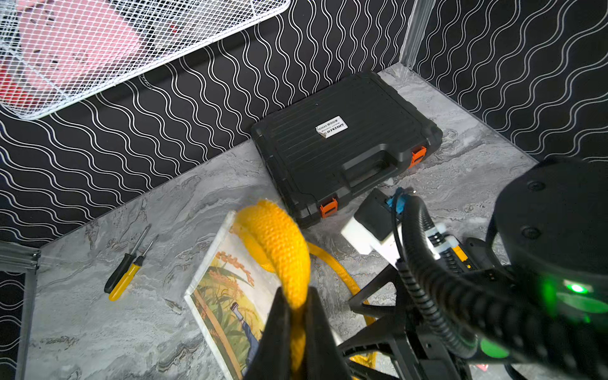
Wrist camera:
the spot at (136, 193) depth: 0.59 meters.
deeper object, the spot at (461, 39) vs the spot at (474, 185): The spot at (461, 39).
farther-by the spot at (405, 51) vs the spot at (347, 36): 0.11 meters.
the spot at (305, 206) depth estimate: 0.41 meters.
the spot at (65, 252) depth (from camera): 0.52 meters.
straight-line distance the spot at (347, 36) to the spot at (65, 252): 0.87 meters.
